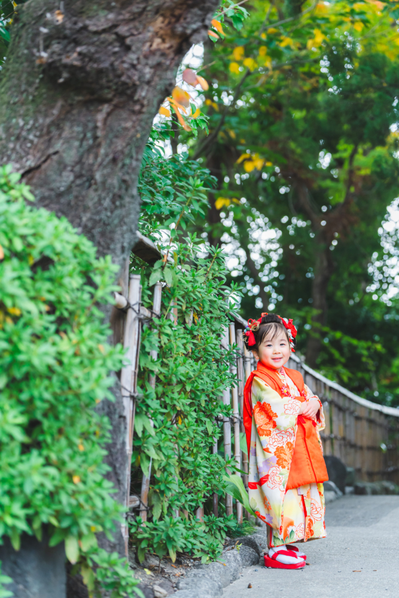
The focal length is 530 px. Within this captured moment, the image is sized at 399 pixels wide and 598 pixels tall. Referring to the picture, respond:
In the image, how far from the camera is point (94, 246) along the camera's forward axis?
1.89 metres

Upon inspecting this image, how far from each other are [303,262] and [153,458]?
32.7 feet

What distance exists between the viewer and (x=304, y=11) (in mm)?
8055

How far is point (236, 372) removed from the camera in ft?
12.5

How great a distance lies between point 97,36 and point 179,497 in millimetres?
2008

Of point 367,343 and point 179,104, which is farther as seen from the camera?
point 367,343

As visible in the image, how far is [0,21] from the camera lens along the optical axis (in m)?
3.08

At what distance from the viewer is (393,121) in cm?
754

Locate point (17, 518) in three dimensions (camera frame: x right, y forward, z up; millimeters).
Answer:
(-502, 1452, -603)

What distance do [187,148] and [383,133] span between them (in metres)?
2.93

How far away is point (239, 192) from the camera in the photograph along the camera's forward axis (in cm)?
977

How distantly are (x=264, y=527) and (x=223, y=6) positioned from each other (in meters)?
3.82

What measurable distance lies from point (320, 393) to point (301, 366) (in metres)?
1.09

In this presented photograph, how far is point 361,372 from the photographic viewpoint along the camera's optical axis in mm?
12578

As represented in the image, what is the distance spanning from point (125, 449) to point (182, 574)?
87cm

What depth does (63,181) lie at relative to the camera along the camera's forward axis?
1.84 metres

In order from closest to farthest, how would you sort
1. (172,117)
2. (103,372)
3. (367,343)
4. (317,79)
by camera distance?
(103,372)
(172,117)
(317,79)
(367,343)

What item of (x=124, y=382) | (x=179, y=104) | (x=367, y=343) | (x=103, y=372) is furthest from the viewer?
(x=367, y=343)

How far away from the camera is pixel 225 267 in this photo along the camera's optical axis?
10.2ft

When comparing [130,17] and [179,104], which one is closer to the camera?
[130,17]

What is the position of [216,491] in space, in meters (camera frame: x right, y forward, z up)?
(0.10, 3.01, -1.10)

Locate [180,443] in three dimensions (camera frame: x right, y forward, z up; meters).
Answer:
(-0.09, 2.52, -0.69)

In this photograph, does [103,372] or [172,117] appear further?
[172,117]
